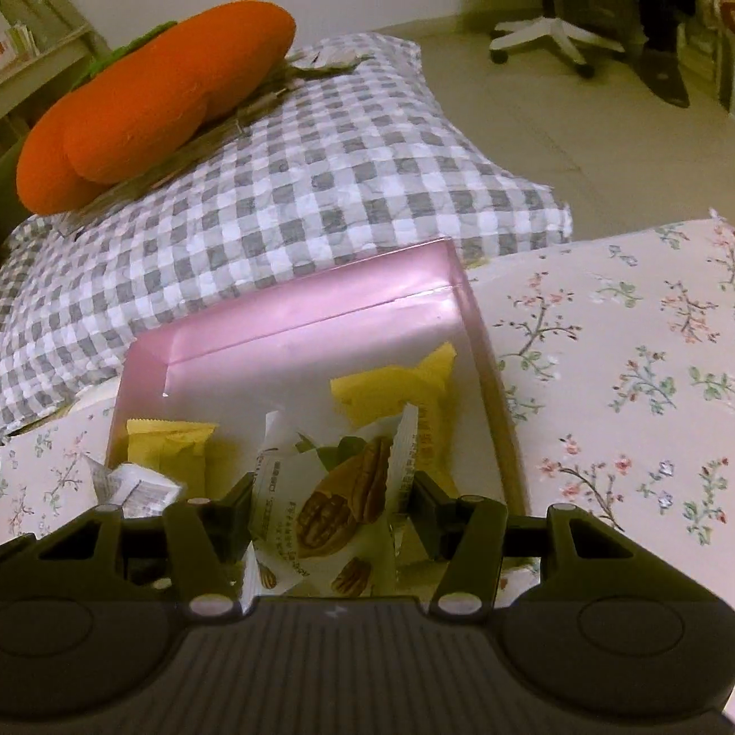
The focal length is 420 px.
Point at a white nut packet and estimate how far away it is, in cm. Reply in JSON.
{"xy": [292, 465], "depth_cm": 12.0}
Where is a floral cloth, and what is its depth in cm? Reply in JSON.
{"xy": [644, 360], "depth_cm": 20.9}
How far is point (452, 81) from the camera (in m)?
1.116
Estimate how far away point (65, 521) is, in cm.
29.9
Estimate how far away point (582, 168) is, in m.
0.755
